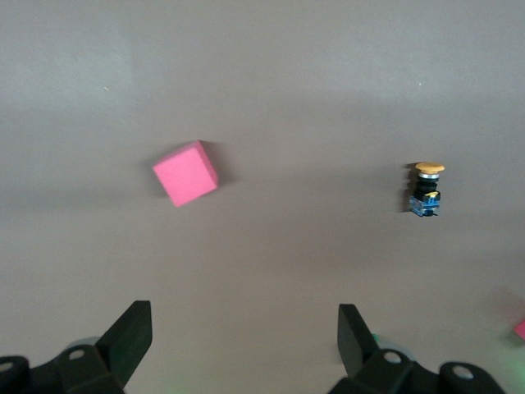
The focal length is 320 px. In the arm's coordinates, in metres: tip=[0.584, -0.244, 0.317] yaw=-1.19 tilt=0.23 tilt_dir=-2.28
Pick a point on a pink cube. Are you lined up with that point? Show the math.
Pink cube: at (186, 174)
Spot straight below the gripper: (234, 180)
Error right in the image ≈ -0.059 m
Error up in the image ≈ 0.024 m
Image right, in the arm's axes = (cos(yaw), sin(yaw)) = (cos(-1.19), sin(-1.19)) = (0.372, -0.928)
Image up, in the arm's axes = (-sin(yaw), cos(yaw)) = (0.928, 0.372)
Move = error right × image right + error up × image up = -0.059 × (0.372, -0.928) + 0.024 × (0.928, 0.372) = (0.000, 0.064) m
Target = tip + move = (0.584, -0.244) + (0.000, 0.064) = (0.584, -0.180) m
Distance to move = √(0.000² + 0.064²) = 0.064 m
Lined up (within 0.02 m)? 0.064 ≥ 0.02, so no
